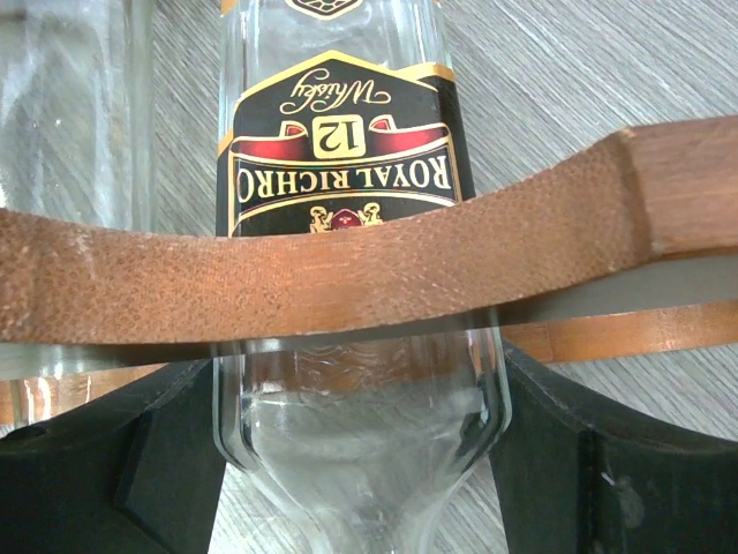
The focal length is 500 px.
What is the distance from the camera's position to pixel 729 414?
0.613 ft

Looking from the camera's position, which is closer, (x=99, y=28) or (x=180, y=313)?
(x=180, y=313)

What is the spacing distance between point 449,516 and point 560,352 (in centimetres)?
9.0

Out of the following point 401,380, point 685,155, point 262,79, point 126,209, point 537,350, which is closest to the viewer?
point 685,155

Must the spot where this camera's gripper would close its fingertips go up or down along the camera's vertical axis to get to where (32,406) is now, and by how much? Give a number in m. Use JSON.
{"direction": "down", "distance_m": 0.020}

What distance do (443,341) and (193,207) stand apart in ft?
0.496

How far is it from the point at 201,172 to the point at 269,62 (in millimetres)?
106

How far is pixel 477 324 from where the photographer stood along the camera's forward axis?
74 mm

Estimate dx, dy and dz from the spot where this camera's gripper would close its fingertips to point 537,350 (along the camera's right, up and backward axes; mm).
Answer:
(60, -5, -17)

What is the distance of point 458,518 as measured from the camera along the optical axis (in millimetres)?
85

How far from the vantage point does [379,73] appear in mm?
126

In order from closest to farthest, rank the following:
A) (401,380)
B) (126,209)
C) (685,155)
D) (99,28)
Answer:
(685,155)
(401,380)
(126,209)
(99,28)

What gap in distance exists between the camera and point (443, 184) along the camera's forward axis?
0.377 ft

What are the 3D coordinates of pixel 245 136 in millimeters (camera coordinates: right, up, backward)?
(-30, 34, -120)

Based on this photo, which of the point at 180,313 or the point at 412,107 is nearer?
the point at 180,313

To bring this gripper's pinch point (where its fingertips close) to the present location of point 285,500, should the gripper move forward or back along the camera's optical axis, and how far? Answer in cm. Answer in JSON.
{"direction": "back", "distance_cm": 3.7}

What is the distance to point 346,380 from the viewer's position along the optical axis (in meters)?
0.104

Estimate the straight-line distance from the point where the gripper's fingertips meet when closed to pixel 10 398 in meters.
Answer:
0.112

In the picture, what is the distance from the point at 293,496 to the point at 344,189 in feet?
0.230

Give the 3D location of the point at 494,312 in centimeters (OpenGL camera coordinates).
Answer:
(1.7, -0.5, -6.7)

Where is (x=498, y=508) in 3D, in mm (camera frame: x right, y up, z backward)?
(16, -28, -60)

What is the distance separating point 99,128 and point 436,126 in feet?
0.591

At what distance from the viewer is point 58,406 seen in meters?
0.149

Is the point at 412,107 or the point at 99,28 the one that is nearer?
the point at 412,107

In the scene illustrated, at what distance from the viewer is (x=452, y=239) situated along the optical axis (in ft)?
0.211

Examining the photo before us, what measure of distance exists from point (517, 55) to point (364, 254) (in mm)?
207

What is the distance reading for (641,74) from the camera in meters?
0.229
